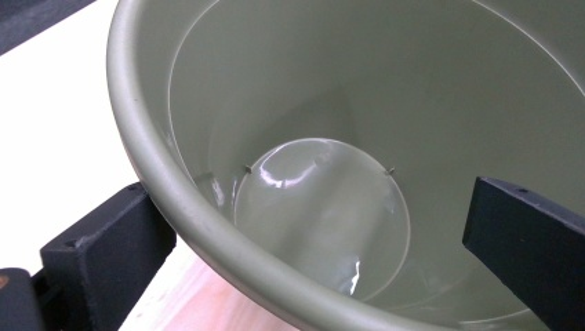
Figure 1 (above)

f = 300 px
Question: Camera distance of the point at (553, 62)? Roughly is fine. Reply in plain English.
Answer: The distance from the camera to the point at (553, 62) is 153 mm.

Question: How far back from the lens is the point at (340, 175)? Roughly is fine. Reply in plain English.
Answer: Relative to the camera, the point at (340, 175) sits at a depth of 195 mm.

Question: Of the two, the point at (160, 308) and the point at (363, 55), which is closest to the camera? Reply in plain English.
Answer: When the point at (160, 308) and the point at (363, 55) are compared by distance to the camera, the closer is the point at (363, 55).

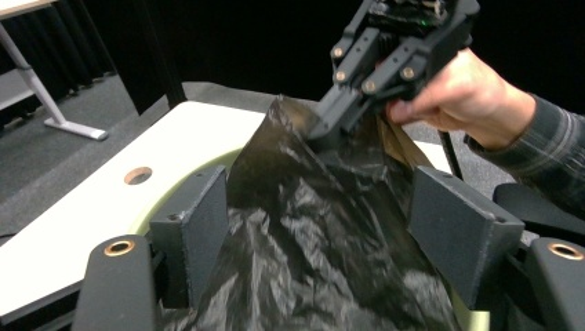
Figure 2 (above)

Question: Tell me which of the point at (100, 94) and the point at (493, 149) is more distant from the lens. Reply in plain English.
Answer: Of the point at (100, 94) and the point at (493, 149), the one with the larger depth is the point at (100, 94).

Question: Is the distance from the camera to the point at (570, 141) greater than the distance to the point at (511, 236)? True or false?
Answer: true

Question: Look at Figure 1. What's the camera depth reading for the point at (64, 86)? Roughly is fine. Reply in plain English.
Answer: The point at (64, 86) is at a depth of 328 mm.

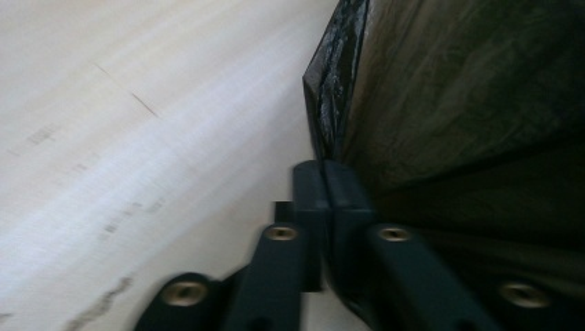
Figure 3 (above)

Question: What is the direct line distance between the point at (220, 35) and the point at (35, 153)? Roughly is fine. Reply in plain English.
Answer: The point at (220, 35) and the point at (35, 153) sit about 115 mm from each other.

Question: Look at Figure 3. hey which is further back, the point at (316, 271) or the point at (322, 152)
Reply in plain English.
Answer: Of the point at (316, 271) and the point at (322, 152), the more remote from the camera is the point at (322, 152).

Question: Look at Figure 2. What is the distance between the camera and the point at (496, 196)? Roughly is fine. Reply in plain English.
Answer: The photo places the point at (496, 196) at a depth of 484 mm.

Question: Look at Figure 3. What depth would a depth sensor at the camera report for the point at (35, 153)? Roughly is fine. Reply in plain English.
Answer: Along the camera's viewing axis, the point at (35, 153) is 138 mm out.

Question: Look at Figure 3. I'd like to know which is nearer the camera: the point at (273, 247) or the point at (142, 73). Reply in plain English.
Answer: Comparing the point at (273, 247) with the point at (142, 73), the nearer to the camera is the point at (273, 247).

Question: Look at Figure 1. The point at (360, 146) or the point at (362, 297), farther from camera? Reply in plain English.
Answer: Checking the point at (360, 146) against the point at (362, 297), the farther from the camera turns out to be the point at (360, 146).

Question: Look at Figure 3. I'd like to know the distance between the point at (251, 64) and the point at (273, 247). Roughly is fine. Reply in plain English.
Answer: The point at (251, 64) and the point at (273, 247) sit about 137 mm from each other.

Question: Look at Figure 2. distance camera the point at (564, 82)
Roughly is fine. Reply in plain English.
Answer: The point at (564, 82) lies at roughly 1056 mm from the camera.

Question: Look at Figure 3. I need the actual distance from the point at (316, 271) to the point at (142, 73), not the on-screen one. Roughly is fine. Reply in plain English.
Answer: Between the point at (316, 271) and the point at (142, 73), the distance is 146 mm.

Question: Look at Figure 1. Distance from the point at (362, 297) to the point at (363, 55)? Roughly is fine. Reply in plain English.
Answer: Between the point at (363, 55) and the point at (362, 297), the distance is 141 mm.

